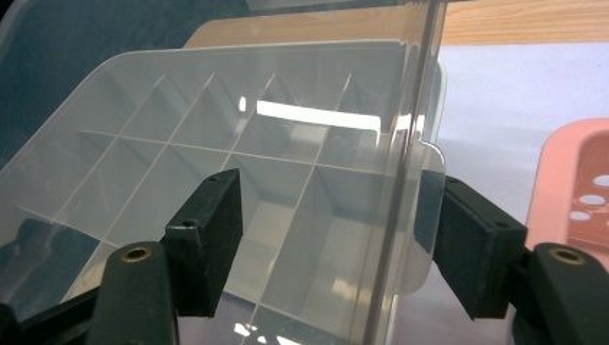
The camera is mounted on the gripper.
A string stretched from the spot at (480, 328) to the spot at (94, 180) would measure twenty-eight centimetres.
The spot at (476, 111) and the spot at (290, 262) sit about eighteen centimetres from each other.
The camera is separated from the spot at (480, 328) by sixteen centimetres.
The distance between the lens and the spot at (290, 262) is seventeen centimetres.
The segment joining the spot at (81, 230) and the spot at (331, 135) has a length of eighteen centimetres.
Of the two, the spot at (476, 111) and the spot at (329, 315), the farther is the spot at (476, 111).
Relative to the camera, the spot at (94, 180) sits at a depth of twenty-five centimetres.
